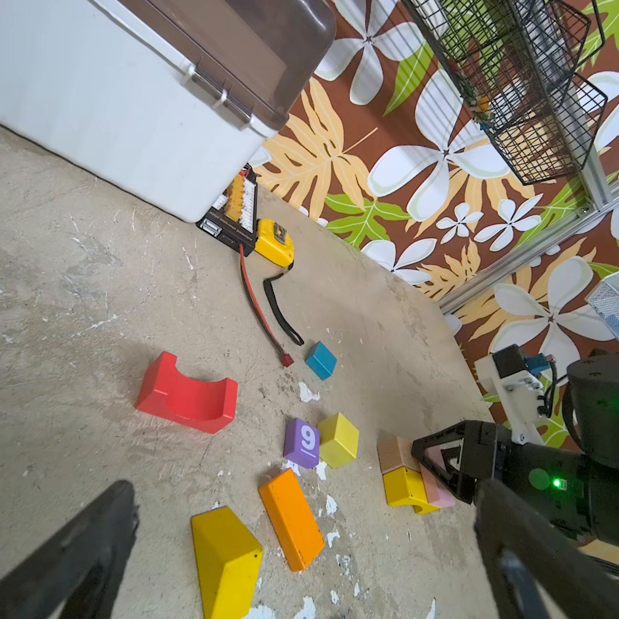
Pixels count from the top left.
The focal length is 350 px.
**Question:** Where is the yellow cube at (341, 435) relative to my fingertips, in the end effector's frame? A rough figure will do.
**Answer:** Right 3 cm, down 15 cm, forward 17 cm.

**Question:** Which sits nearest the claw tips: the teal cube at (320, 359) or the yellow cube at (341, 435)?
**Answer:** The yellow cube.

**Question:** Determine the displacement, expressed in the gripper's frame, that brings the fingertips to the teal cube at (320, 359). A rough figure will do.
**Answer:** Right 2 cm, down 13 cm, forward 25 cm.

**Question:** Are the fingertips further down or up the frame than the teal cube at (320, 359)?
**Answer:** Down.

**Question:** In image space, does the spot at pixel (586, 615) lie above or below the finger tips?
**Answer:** Below.

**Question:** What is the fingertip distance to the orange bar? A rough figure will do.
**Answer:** 19 cm.

